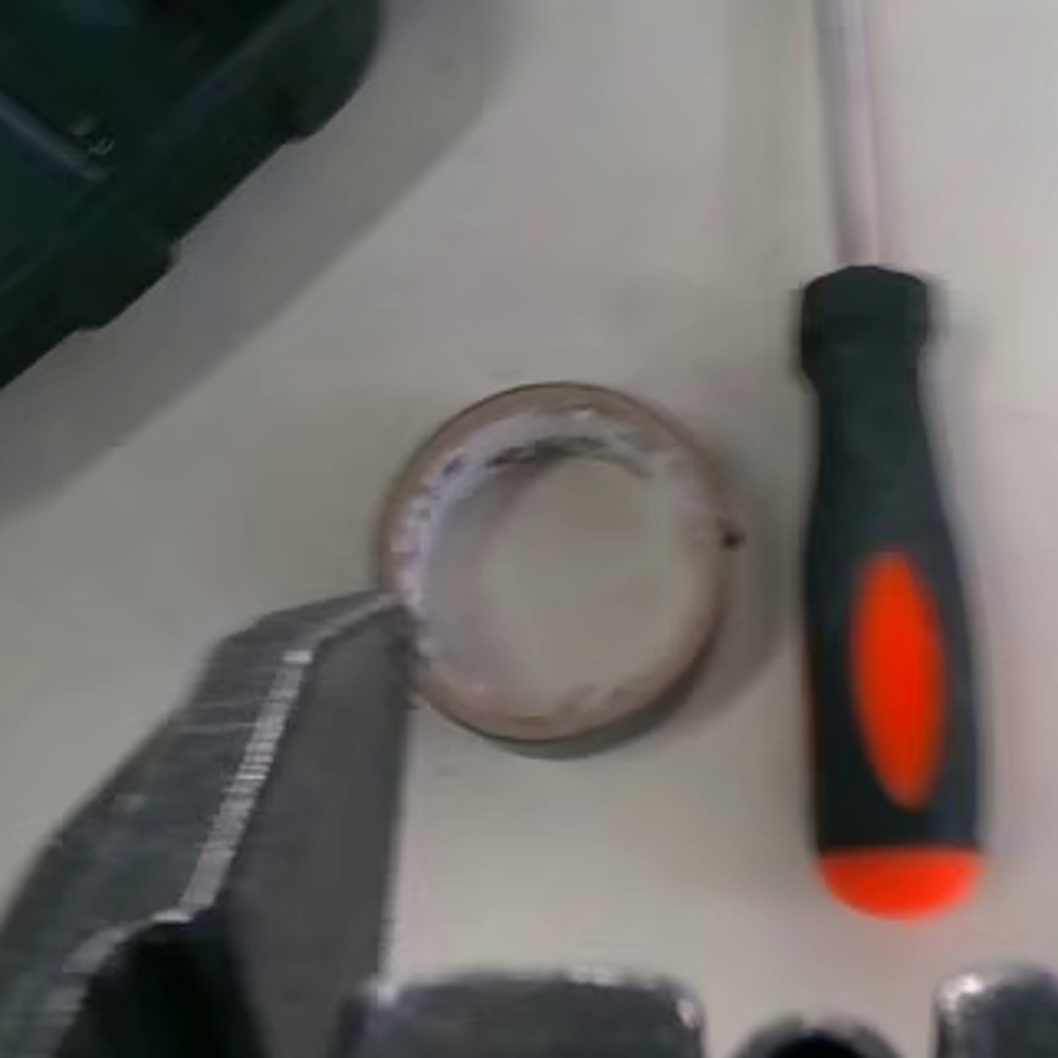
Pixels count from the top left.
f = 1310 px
<question>Determine whether the screwdriver handle @ 885,609 is wider than 4 cm. (yes/no)
Answer "n/a" if you can't see it.</question>
<answer>no</answer>
